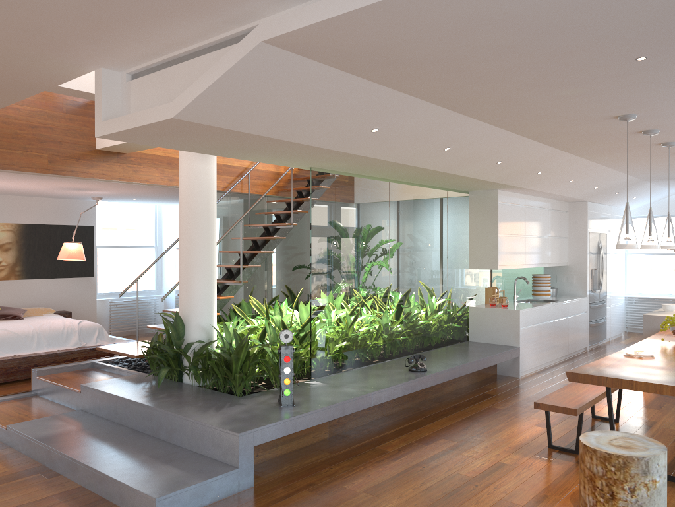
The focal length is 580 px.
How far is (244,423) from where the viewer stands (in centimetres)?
390

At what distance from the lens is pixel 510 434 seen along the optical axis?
484 cm

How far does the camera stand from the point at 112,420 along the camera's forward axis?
15.4ft

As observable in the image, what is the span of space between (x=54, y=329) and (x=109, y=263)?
3.00 meters

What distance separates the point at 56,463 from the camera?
4.03 m

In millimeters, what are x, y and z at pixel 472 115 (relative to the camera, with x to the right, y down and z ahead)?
(1003, -1022, 4348)

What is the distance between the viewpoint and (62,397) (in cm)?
527

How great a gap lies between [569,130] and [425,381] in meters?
2.52

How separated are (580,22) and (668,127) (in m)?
2.73

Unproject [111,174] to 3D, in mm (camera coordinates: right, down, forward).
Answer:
(-2405, -839, 6226)

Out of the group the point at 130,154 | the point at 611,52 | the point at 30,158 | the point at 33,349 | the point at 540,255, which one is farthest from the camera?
the point at 540,255

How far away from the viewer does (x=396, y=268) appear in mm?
6212

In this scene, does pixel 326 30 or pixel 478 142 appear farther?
pixel 478 142

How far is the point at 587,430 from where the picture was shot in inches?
195

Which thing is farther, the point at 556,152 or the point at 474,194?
the point at 474,194

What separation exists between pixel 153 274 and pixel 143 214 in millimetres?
1118

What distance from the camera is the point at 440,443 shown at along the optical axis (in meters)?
4.63

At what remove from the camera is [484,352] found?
21.7 ft

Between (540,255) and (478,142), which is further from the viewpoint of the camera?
(540,255)

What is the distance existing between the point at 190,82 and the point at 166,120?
268 millimetres

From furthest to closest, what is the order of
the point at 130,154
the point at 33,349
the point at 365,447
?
the point at 33,349, the point at 130,154, the point at 365,447

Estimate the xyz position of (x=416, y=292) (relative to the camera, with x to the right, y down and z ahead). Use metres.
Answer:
(0.89, 0.43, 6.52)

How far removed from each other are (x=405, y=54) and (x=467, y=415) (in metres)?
3.59
